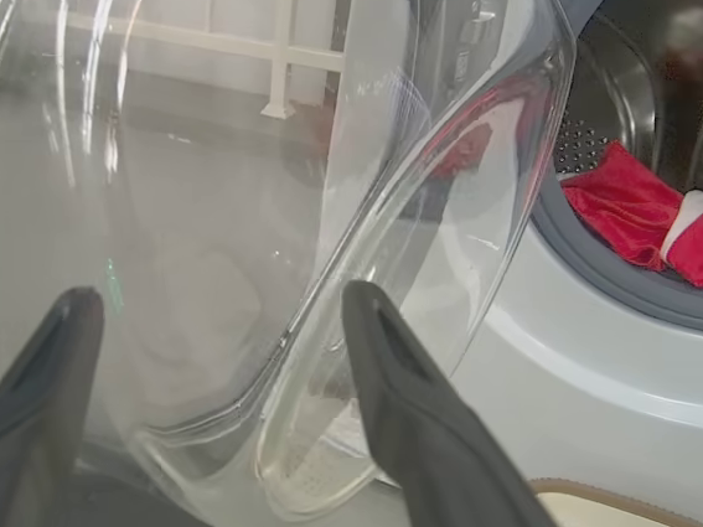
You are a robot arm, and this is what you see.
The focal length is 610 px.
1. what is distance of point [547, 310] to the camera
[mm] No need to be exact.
~554 mm.
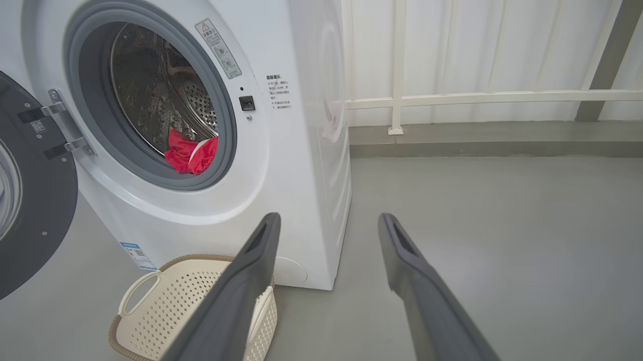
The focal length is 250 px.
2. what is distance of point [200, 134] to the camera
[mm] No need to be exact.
~834 mm.
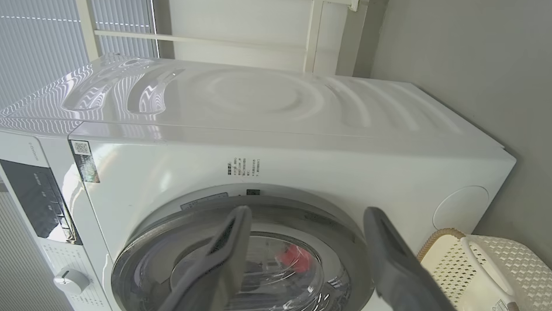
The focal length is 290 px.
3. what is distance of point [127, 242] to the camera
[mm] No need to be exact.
~472 mm.
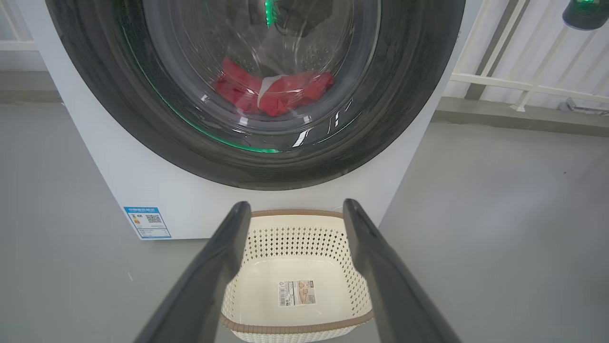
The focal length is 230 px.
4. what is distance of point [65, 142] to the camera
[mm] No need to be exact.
~735 mm.
